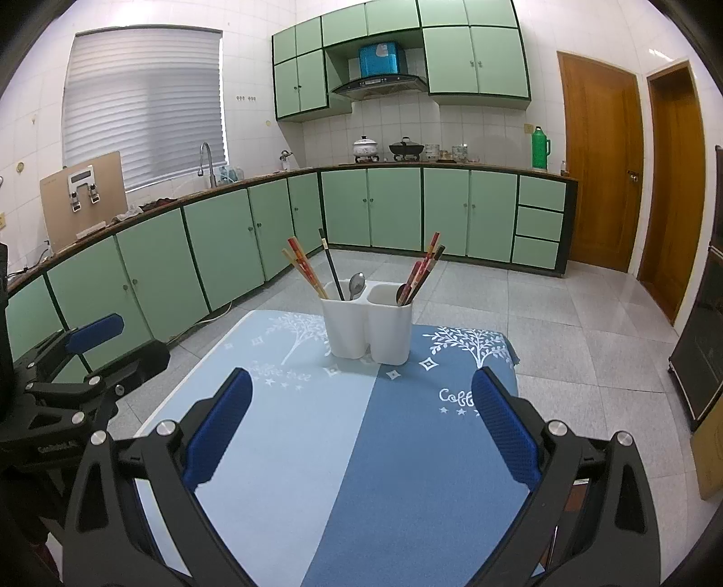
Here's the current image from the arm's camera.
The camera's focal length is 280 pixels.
In this photo, of the spot at pixel (593, 346) and the spot at pixel (435, 300), the one closer to the camera is the spot at pixel (593, 346).
The estimated depth of the spot at pixel (398, 113) from the camera is 2.2 m.
From the viewpoint of this photo, the spot at pixel (487, 199) is 1.8 m away.
In the real scene, the spot at pixel (435, 300) and the spot at pixel (398, 113) are separated by 1.8 m, point to point.
In the real scene, the spot at pixel (366, 62) and the spot at pixel (434, 297) are separated by 2.1 m, point to point.
Of the spot at pixel (390, 116) and the spot at pixel (366, 62), the camera is closer to the spot at pixel (366, 62).
In the real scene, the spot at pixel (390, 116) and the spot at pixel (487, 199) are separated by 1.3 m, point to point.
